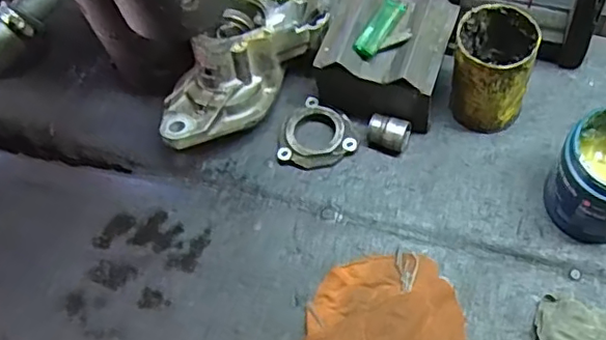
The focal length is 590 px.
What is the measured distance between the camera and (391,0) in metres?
0.59

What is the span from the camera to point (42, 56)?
2.270ft

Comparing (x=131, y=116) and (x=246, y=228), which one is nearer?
(x=246, y=228)

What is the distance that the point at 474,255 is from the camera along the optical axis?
21.42 inches

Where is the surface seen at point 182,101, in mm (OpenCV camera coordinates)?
(-116, -68, 607)

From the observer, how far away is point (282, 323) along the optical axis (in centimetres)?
54.7

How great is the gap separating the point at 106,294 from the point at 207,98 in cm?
20.9

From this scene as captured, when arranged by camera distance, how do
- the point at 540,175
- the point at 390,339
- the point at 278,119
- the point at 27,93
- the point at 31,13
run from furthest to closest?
the point at 27,93 > the point at 278,119 > the point at 540,175 > the point at 390,339 > the point at 31,13

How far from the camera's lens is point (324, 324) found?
525 millimetres

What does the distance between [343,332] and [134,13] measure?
1.050 feet

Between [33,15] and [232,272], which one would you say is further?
[232,272]

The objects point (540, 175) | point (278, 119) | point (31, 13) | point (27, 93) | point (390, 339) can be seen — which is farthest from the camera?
point (27, 93)

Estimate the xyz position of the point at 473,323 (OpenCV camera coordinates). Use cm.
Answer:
(15.4, 13.9, 51.2)

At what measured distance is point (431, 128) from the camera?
0.61 m

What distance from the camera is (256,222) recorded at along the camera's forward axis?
58.9 centimetres

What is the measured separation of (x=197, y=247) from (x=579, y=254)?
1.202 ft

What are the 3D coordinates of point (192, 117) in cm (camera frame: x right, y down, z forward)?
(-10.5, -5.1, 60.0)

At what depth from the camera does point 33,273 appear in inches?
24.27

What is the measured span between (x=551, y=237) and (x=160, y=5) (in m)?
0.40

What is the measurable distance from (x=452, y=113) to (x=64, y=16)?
1.392 ft

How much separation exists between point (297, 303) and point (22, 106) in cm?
39.7

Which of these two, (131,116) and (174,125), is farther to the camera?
(131,116)

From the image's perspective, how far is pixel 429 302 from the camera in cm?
52.3
